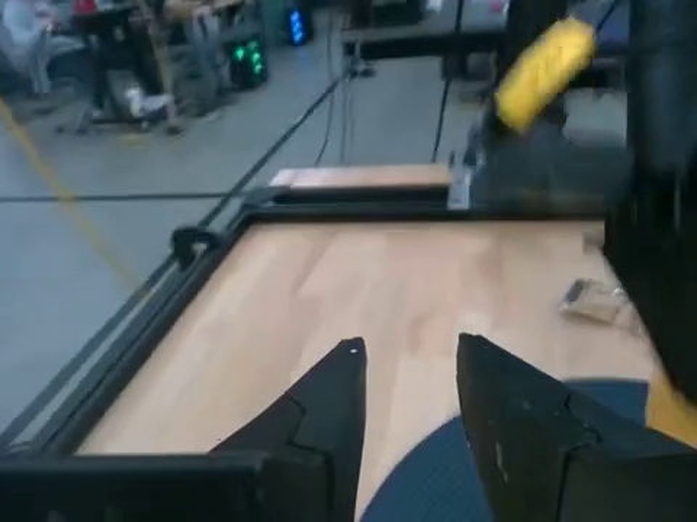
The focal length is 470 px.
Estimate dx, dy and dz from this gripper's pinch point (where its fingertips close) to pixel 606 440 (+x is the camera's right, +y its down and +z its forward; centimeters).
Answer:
(1.9, 0.2, -5.1)

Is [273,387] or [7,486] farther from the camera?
[273,387]

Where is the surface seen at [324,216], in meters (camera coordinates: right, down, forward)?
(-0.032, -0.060, 0.646)

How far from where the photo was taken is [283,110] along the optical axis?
411.0cm

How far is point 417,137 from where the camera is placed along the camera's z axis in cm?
301.3

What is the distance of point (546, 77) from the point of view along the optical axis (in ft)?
0.53

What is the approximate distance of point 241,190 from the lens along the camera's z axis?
9.540 feet

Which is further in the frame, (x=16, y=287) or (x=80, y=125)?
(x=80, y=125)

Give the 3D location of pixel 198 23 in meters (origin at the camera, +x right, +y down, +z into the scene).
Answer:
(-1.419, -2.247, 4.493)

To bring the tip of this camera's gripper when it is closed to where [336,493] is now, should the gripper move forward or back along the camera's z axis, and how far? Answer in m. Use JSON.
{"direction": "back", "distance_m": 0.042}

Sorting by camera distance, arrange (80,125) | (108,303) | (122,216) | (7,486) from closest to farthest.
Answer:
(7,486) < (108,303) < (122,216) < (80,125)

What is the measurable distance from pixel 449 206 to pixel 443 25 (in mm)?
564

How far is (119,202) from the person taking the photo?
3010 millimetres

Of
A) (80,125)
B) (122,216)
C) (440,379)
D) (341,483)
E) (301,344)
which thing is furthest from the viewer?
(80,125)

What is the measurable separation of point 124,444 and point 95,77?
4.62m

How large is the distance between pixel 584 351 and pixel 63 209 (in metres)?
3.36

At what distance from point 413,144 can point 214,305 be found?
2581 mm

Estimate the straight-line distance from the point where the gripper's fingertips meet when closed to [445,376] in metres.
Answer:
0.31

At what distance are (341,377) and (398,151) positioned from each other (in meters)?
2.88

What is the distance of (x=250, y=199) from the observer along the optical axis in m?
0.71

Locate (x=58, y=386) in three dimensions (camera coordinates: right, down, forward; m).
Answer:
(-1.037, 0.450, 1.702)

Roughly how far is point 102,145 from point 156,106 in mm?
579

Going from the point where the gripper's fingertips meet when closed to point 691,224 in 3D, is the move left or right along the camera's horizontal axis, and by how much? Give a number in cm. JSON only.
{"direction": "right", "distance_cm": 10.7}

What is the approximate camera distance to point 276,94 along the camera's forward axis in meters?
4.55

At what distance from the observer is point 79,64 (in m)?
4.11

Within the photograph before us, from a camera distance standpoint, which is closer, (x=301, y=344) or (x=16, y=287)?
(x=301, y=344)

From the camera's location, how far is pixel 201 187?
301.0cm
